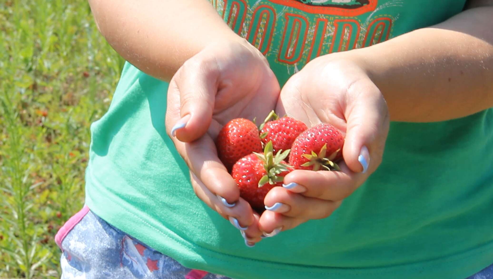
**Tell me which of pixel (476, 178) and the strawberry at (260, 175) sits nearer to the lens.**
The strawberry at (260, 175) sits closer.

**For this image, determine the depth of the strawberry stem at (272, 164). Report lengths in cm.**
It's 68.5 cm away.

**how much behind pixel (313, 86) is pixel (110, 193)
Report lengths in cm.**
I'd say 11.7 cm.

